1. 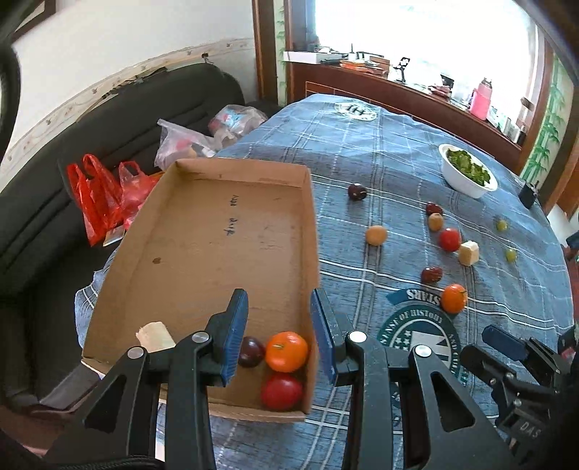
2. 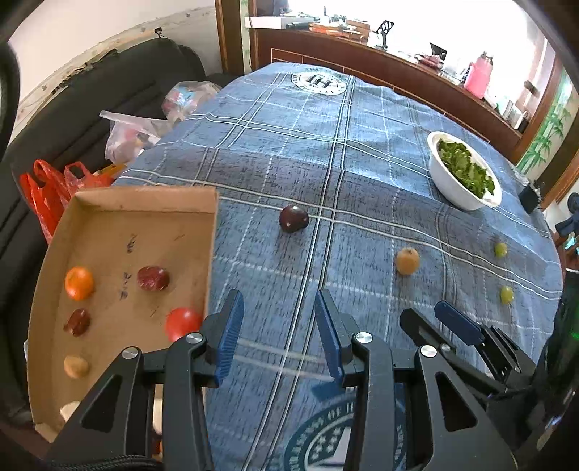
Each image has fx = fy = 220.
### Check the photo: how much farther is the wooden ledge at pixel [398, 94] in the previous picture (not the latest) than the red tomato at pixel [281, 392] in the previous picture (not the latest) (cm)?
The wooden ledge at pixel [398, 94] in the previous picture (not the latest) is 51.5 centimeters farther back.

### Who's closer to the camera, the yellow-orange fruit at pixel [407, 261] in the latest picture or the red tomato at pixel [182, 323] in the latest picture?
Closer: the red tomato

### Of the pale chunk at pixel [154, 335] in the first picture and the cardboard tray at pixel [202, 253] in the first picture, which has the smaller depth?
That's the pale chunk.

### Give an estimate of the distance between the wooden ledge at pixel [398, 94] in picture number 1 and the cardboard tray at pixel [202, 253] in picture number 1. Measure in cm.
About 90.9 centimeters.

